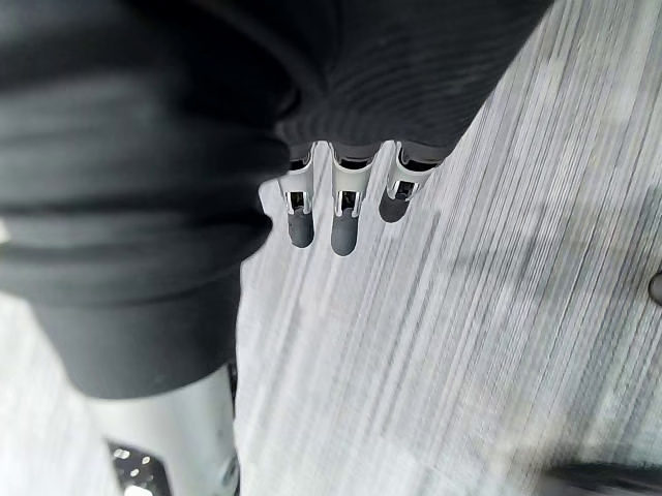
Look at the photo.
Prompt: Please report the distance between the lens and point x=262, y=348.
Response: 76.7 centimeters

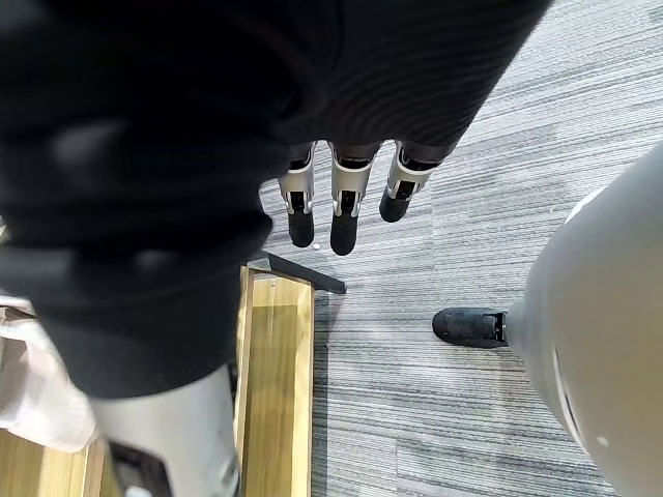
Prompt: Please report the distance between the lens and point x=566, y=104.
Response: 52.3 centimeters

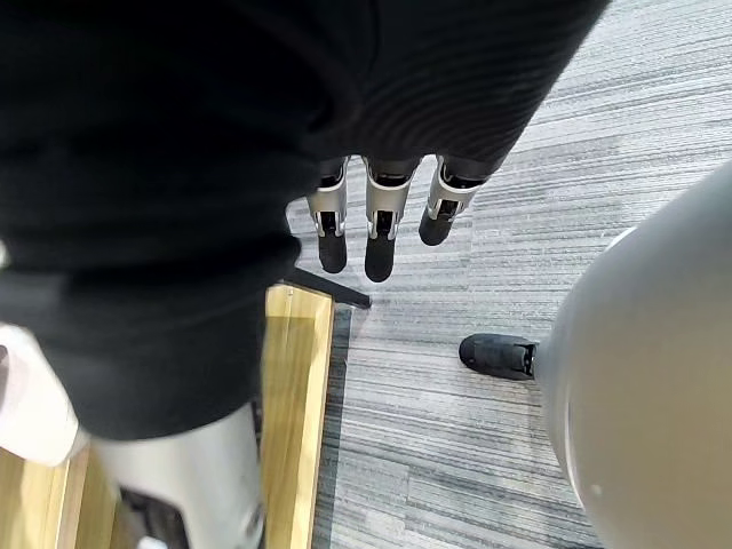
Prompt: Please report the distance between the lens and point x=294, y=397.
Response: 57.5 centimeters

